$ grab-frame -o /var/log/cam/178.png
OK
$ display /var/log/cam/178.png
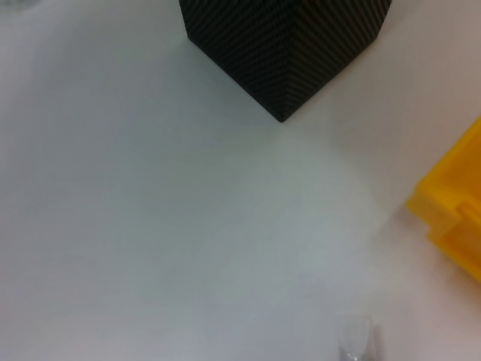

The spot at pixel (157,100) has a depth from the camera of 233 mm.
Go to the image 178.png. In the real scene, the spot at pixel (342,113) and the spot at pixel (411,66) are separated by 45 mm, point to point.
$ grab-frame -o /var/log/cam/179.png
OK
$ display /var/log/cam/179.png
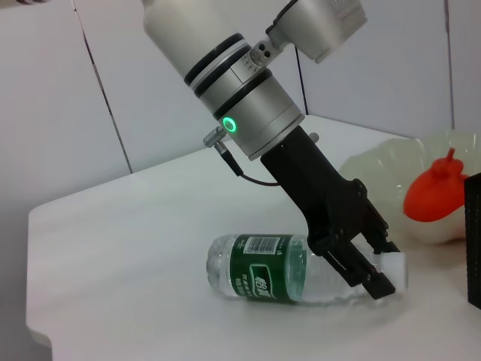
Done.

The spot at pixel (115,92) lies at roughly 855 mm from the camera.
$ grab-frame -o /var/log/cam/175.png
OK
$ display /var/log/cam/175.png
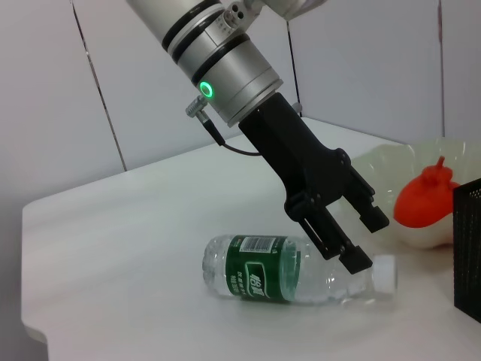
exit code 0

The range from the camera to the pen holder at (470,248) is 351 mm.
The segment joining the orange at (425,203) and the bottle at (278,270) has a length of 172 mm.
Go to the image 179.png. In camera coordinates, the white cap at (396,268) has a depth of 376 mm.
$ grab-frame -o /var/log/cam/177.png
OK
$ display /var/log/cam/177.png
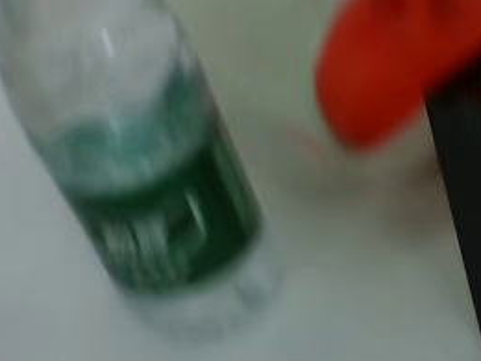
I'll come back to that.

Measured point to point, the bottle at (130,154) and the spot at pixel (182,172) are 19 mm apart.
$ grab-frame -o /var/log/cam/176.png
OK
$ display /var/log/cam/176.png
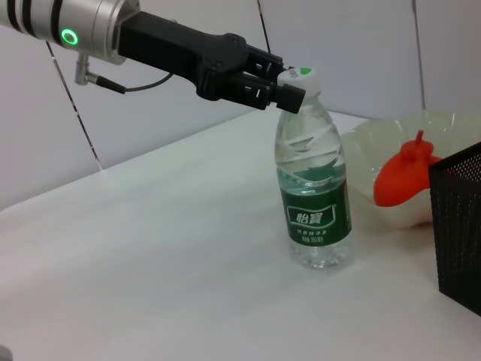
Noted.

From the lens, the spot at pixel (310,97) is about 367 mm away.
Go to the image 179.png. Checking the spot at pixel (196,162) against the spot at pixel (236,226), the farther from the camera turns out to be the spot at pixel (196,162).
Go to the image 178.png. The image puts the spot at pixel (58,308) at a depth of 203 mm.
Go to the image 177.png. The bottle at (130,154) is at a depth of 347 mm.
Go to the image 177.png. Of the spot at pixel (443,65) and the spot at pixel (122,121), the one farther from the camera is the spot at pixel (443,65).
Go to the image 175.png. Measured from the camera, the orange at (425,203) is 466 mm away.
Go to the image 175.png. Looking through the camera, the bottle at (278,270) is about 412 mm away.
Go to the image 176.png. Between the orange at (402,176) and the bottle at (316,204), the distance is 110 mm.
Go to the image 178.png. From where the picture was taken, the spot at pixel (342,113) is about 228 mm away.
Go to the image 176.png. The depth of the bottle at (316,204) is 394 mm.
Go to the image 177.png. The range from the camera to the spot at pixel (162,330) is 409 mm.
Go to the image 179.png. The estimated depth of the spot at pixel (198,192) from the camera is 731 mm.
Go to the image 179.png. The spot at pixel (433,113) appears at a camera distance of 681 mm.
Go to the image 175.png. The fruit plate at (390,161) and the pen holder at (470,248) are 259 mm apart.
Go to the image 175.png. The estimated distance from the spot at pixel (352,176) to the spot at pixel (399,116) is 427 mm.
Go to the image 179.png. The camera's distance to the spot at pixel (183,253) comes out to 560 mm.
